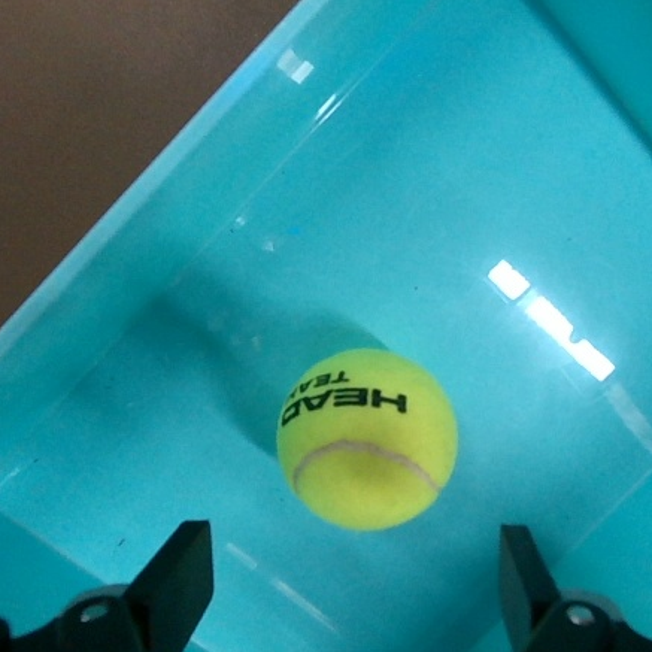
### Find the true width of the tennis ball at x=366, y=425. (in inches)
Approx. 2.4 inches.

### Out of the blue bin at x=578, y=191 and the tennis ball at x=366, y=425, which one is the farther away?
The blue bin.

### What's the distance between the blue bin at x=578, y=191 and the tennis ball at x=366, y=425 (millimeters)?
Approx. 140 millimeters.

